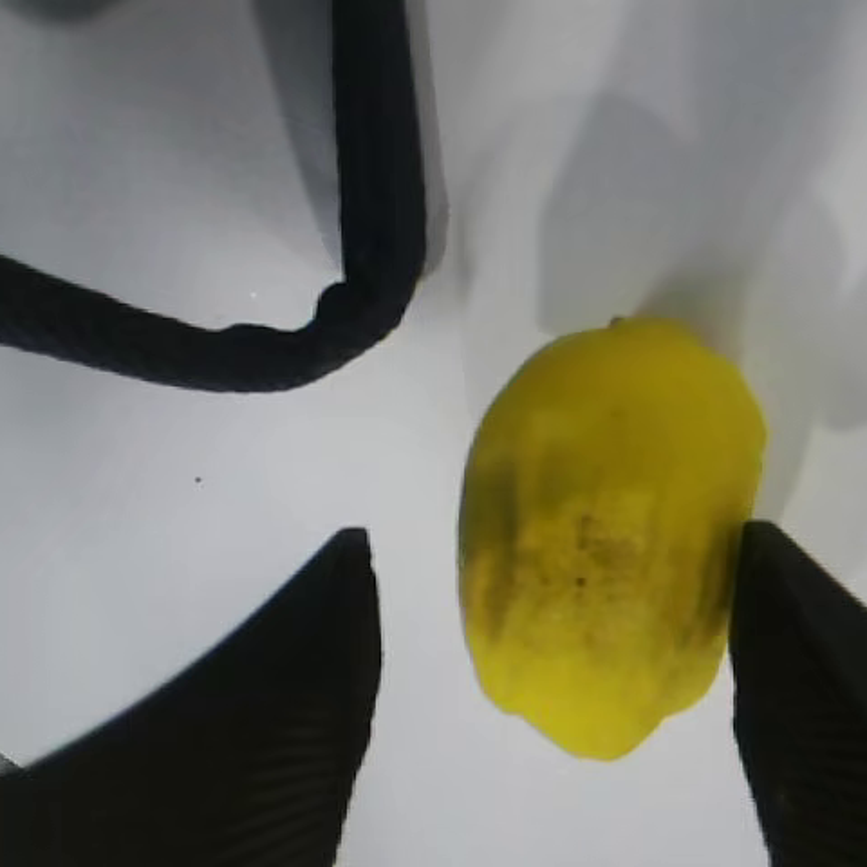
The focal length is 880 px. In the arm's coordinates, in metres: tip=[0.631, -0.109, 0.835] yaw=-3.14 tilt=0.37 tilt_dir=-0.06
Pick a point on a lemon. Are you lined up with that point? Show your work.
Lemon: pixel (615, 465)
Where the gripper would land: (547, 586)
Offset right in the picture ≈ 0.008 m
Offset up in the picture ≈ 0.018 m
Picture right, in the arm's axes = (cos(yaw), sin(yaw)) = (cos(-3.14), sin(-3.14)) = (-1.000, -0.002)
Picture up, in the arm's axes = (-sin(yaw), cos(yaw)) = (0.002, -1.000)
Move = offset right · picture right + offset up · picture up = 0.008 · (-1.000, -0.002) + 0.018 · (0.002, -1.000) = (-0.008, -0.018) m
Target = tip + move = (0.631, -0.109) + (-0.008, -0.018) = (0.623, -0.127) m
Distance to move = √((-0.008)² + (-0.018)²) = 0.01970 m
Lined up (within 0.02 m)? 0.01970 < 0.02, so yes
